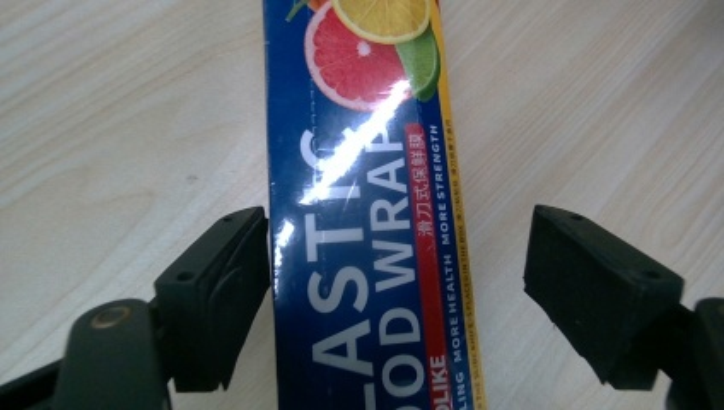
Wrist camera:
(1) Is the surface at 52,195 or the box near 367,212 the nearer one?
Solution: the box near 367,212
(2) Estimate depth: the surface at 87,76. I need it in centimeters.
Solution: around 13.4 cm
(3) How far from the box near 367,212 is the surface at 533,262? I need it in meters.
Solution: around 0.045 m
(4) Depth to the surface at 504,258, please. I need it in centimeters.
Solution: around 15.6 cm
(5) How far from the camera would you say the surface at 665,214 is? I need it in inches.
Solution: around 7.0 in
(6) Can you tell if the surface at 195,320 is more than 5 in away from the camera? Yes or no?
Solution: no
